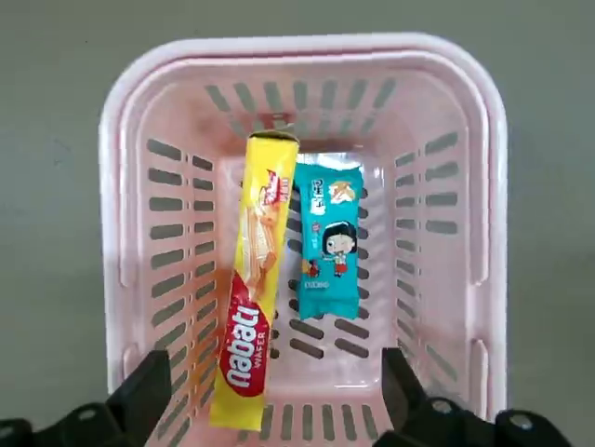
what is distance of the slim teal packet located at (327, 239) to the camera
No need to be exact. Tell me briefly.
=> 29 centimetres.
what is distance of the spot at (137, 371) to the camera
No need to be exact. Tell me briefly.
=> 12 centimetres.
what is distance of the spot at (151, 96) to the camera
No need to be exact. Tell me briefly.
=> 18 centimetres.
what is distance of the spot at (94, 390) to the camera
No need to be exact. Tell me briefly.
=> 34 centimetres.
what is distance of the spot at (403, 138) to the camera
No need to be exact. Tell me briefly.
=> 27 centimetres.
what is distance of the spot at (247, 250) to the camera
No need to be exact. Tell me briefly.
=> 23 centimetres.
